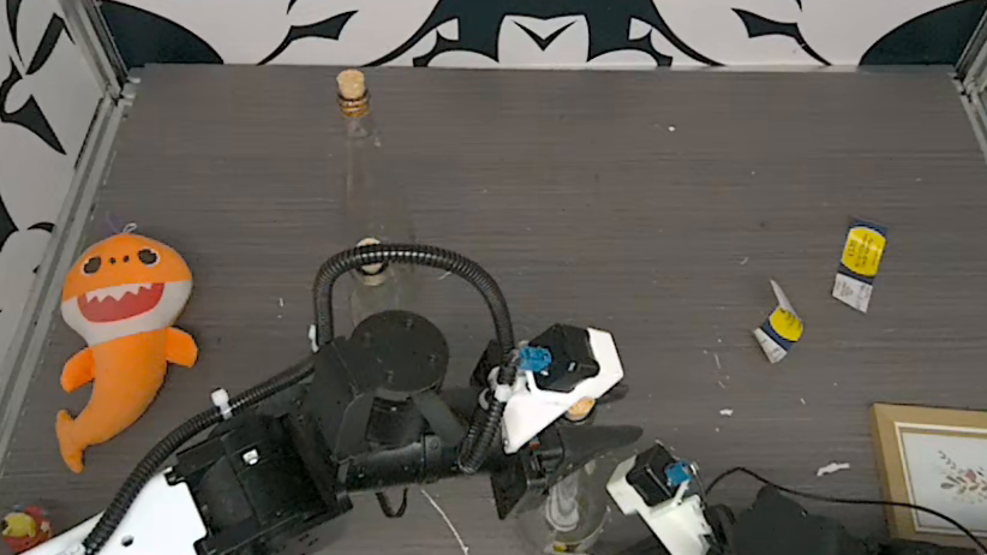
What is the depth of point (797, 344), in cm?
96.6
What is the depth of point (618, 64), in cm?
125.2
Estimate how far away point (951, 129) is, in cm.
120.6
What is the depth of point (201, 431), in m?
0.530
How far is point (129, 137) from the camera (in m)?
1.200
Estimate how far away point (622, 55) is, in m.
1.250
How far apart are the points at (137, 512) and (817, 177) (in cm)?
87.9
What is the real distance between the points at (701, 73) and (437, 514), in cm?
69.6
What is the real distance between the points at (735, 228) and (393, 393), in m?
0.680
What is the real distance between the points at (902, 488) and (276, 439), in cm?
63.2
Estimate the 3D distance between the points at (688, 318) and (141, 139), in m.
0.740
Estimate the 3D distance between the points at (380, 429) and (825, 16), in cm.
92.6
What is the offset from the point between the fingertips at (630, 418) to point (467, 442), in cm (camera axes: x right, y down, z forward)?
-11.0, -0.5, -7.1
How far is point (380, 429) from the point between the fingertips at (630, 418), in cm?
20.1
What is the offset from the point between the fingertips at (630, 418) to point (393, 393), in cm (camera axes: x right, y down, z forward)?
-14.7, -5.3, -14.6
